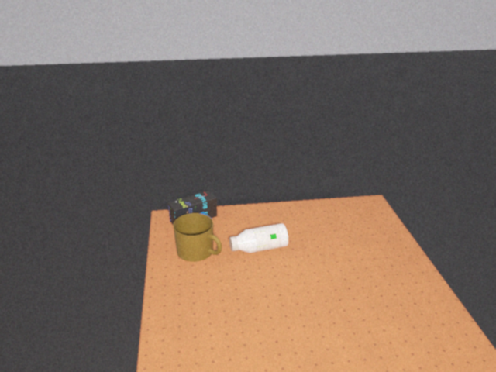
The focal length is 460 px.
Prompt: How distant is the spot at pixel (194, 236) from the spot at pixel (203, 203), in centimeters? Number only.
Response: 15.5

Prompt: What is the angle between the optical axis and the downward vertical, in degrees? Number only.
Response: 60

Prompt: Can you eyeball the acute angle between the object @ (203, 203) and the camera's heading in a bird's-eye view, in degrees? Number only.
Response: 59

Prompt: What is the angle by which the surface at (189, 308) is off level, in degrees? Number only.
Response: 0

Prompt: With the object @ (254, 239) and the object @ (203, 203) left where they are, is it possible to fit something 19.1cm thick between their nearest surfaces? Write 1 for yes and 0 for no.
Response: 0

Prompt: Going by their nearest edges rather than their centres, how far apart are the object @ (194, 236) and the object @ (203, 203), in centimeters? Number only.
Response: 4.9

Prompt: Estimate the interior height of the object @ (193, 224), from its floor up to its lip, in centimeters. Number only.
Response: 6.3

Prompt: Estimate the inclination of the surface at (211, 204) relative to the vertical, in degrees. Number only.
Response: 0

